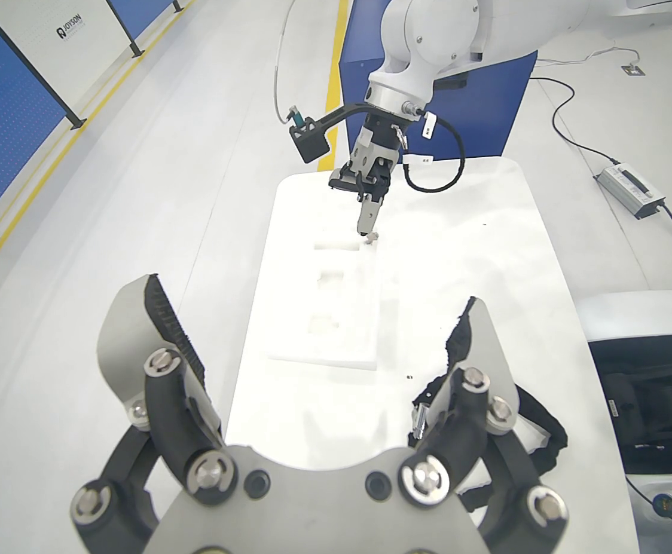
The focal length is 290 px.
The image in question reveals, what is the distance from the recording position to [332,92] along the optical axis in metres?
2.102

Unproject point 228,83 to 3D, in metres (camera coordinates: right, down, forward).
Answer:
(-0.946, -1.705, 2.442)

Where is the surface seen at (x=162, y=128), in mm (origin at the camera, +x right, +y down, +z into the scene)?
(-1419, -1221, 2244)

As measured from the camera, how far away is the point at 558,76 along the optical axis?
187.1 centimetres

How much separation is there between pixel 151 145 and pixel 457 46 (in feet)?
8.338

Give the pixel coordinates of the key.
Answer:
[370, 236]

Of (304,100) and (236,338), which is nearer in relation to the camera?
(236,338)

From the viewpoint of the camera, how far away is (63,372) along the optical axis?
4.074ft

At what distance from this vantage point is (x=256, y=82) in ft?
7.751

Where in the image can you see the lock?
(421, 421)

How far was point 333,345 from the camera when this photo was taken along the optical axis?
19.21 inches

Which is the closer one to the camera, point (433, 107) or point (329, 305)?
point (329, 305)

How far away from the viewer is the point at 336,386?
0.484 m

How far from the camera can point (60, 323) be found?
1391mm

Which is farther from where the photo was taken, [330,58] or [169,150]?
[330,58]

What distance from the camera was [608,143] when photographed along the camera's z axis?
151.8 cm

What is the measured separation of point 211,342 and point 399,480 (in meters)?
1.322

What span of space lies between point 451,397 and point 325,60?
2957 millimetres

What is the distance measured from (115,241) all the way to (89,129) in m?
1.776
